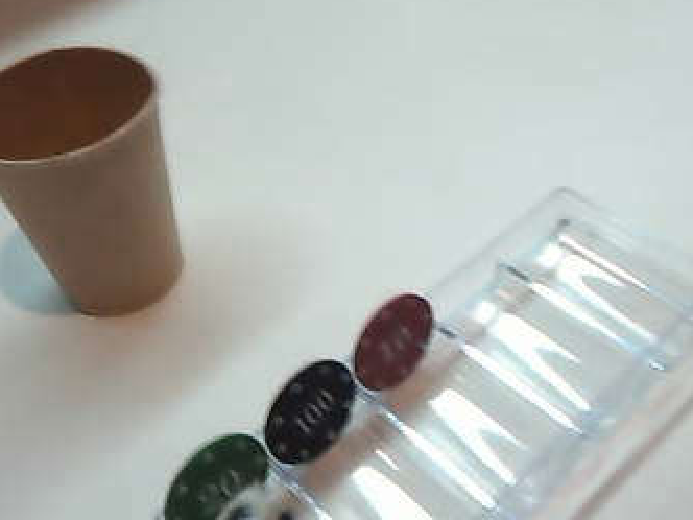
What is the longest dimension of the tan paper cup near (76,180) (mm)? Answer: 109
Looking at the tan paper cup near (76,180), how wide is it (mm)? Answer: 66
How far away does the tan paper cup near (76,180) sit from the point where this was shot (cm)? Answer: 33.7
